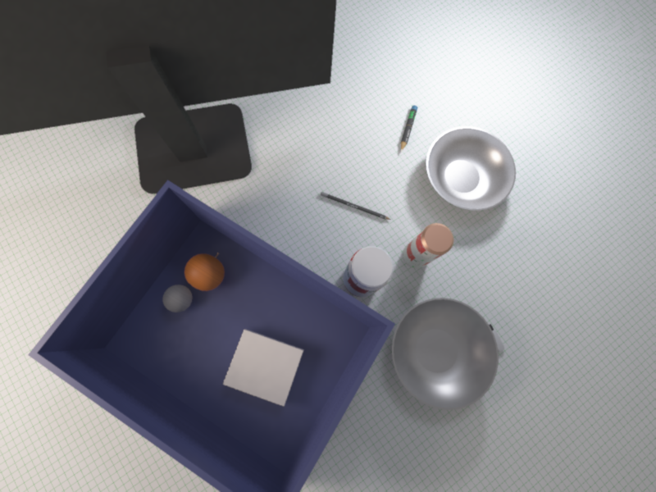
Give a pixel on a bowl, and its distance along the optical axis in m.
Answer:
[444,353], 0.680 m

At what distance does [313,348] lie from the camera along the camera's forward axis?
26.49 inches

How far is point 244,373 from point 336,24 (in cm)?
76.9

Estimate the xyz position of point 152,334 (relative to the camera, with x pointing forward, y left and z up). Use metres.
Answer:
(0.667, 0.316, -0.161)

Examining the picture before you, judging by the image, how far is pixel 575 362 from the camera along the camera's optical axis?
69.0 centimetres

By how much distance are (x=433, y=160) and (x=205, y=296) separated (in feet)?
1.708

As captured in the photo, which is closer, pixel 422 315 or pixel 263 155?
pixel 422 315

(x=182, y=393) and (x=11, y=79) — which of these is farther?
(x=182, y=393)

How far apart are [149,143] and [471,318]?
0.708 m

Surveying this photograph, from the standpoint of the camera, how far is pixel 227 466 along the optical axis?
1.716 ft

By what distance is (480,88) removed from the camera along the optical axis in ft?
2.683

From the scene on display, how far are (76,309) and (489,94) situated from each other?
0.879 metres

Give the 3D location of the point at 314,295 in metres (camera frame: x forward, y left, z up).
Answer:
(0.695, 0.025, -0.093)

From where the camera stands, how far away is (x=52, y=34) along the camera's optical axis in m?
0.444

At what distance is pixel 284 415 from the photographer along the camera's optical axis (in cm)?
64.5

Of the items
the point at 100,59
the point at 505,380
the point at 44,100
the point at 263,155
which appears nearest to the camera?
the point at 100,59

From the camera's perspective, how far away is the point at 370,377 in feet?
2.193

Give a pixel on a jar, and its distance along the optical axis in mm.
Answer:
(367, 271), 573 mm

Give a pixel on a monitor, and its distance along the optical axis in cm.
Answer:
(160, 72), 51.3 cm

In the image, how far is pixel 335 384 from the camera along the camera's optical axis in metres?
0.660
